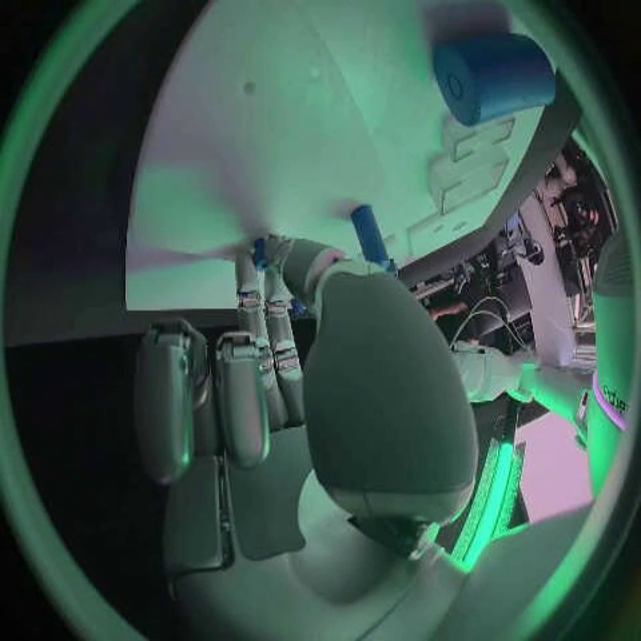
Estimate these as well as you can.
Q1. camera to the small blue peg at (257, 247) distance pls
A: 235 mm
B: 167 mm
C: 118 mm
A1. C: 118 mm

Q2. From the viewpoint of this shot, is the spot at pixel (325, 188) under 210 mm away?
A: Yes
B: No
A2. A: Yes

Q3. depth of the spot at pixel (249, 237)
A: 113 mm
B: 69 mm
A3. A: 113 mm

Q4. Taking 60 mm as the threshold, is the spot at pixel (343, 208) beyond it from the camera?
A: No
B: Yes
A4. B: Yes

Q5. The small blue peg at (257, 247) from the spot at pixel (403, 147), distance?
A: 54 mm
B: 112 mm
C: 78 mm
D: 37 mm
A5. B: 112 mm

